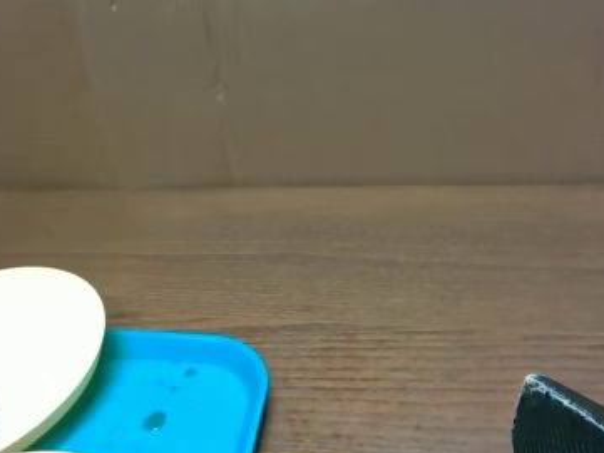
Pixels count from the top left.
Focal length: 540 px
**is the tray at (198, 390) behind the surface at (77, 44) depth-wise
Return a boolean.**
false

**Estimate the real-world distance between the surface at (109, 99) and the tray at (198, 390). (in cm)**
About 39.4 cm.

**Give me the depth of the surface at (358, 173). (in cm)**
Its depth is about 61.4 cm.

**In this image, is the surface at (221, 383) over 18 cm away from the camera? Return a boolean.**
true

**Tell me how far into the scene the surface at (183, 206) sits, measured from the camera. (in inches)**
That's 23.9 in.

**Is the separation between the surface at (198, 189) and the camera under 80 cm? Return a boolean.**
true

